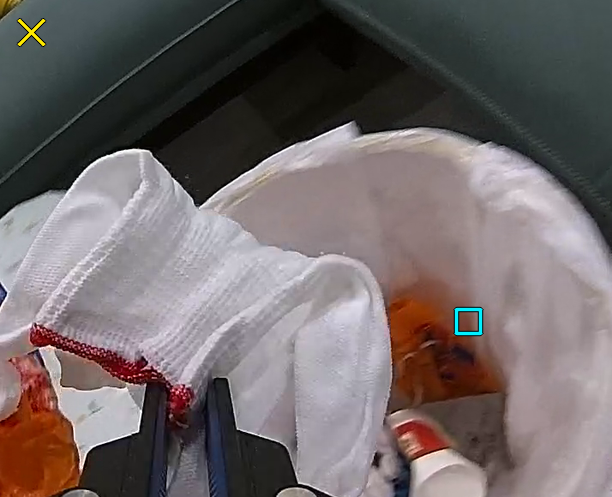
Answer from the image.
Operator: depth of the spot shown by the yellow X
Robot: The spot shown by the yellow X is at a depth of 788mm.
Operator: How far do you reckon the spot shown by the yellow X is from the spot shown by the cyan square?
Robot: The distance of the spot shown by the yellow X from the spot shown by the cyan square is about 837mm.
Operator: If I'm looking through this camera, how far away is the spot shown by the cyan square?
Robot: Looking through the camera, the spot shown by the cyan square is about 387mm away.
